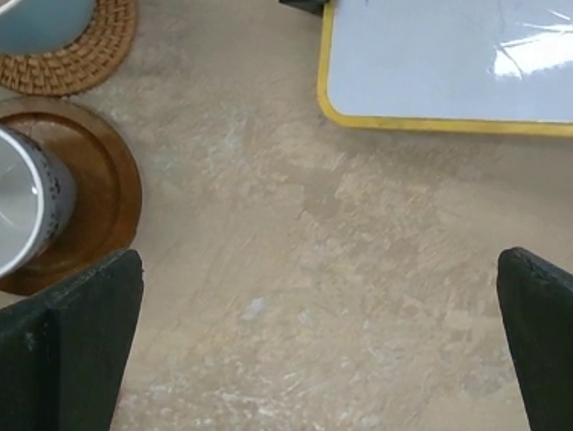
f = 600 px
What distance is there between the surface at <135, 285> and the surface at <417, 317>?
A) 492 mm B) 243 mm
B
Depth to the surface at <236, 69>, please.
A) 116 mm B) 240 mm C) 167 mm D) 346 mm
D
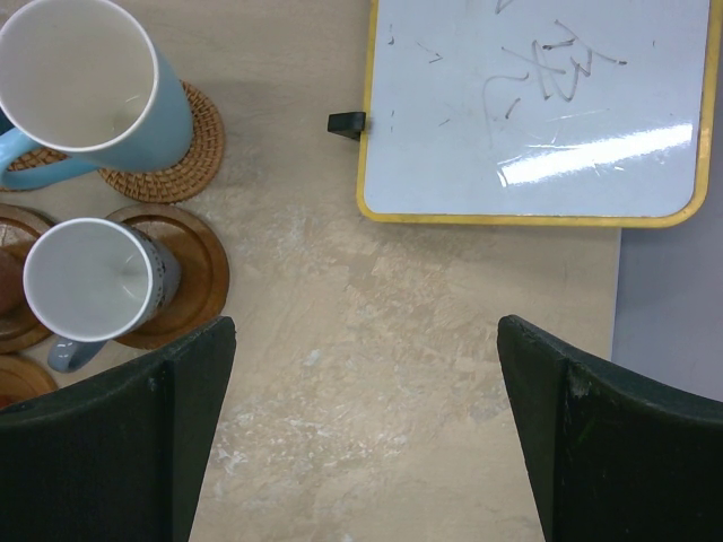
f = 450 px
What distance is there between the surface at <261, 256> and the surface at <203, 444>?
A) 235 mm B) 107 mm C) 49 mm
A
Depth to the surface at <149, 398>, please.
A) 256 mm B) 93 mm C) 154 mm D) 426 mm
B
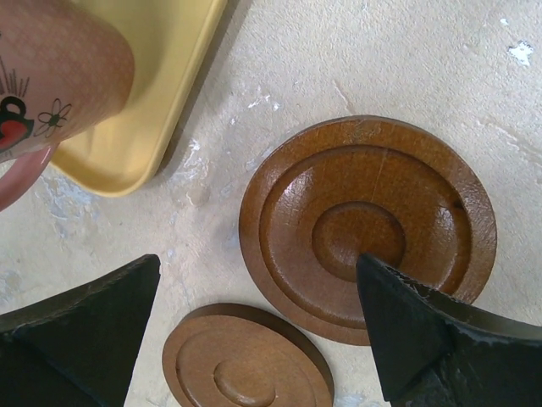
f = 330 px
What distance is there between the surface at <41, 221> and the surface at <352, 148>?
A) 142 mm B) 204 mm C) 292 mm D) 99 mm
B
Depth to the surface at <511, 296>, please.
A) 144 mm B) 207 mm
A
